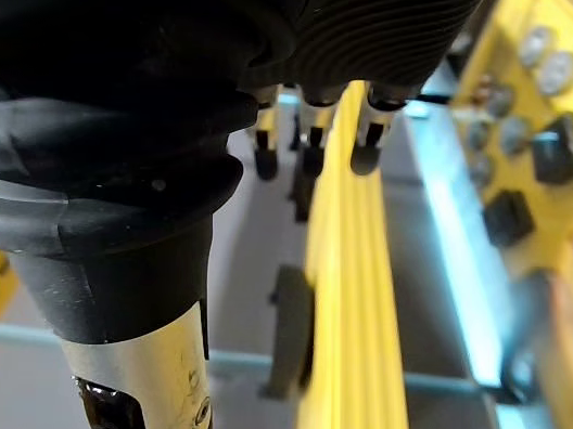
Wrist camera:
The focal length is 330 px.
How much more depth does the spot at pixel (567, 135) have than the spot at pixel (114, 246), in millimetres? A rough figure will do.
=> Looks like 559 mm.
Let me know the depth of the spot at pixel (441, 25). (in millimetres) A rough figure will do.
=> Its depth is about 76 mm.
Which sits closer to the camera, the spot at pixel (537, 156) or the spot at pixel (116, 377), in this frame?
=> I'd say the spot at pixel (116, 377).
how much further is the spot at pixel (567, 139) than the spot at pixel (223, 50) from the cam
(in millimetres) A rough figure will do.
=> 560 mm more distance.
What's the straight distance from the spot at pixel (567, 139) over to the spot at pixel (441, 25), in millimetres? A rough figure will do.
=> I'd say 726 mm.
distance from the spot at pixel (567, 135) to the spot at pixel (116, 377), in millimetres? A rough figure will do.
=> About 793 mm.
